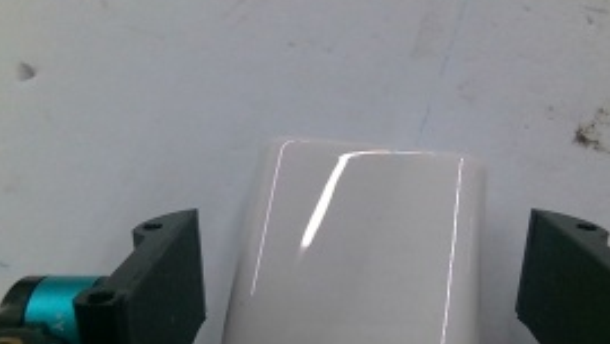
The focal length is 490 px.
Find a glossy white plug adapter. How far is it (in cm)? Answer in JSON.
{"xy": [353, 320], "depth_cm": 9.0}
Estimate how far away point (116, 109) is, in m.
0.137
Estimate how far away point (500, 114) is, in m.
0.129
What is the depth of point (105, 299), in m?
0.068
